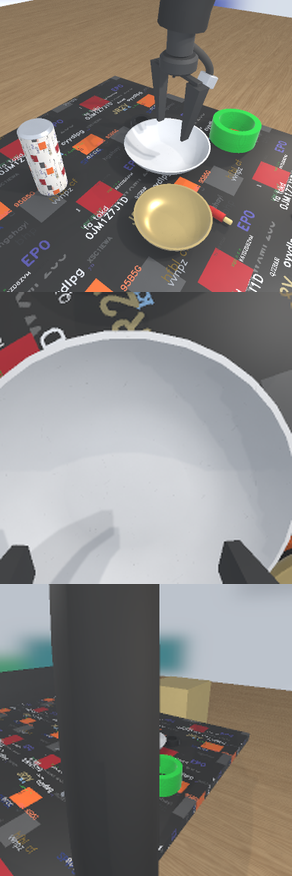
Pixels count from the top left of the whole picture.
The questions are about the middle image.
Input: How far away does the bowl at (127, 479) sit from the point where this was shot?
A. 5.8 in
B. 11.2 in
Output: A.
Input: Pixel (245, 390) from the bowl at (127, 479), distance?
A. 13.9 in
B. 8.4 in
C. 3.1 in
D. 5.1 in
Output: C.
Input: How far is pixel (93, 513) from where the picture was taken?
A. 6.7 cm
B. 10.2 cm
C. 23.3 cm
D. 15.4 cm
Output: D.
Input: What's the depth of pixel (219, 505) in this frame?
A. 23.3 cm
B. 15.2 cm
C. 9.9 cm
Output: B.
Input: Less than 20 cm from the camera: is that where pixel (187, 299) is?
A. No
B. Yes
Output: B.
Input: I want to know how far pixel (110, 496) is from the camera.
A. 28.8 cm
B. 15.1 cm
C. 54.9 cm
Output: B.
